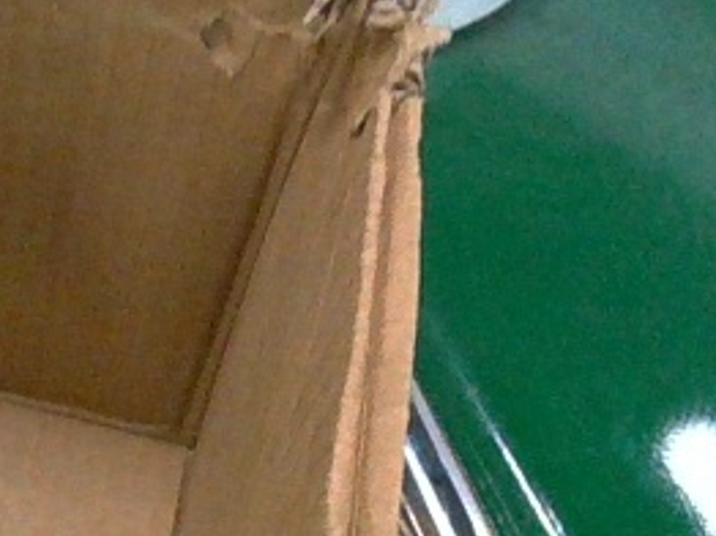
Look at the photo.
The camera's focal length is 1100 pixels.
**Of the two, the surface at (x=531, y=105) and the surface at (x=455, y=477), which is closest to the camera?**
The surface at (x=455, y=477)

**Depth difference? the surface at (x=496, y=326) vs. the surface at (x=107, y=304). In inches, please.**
Roughly 6.8 inches

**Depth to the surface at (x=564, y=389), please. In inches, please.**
Roughly 18.9 inches

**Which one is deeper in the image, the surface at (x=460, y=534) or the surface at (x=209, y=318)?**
The surface at (x=460, y=534)

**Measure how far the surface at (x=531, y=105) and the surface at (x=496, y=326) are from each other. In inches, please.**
Roughly 7.0 inches

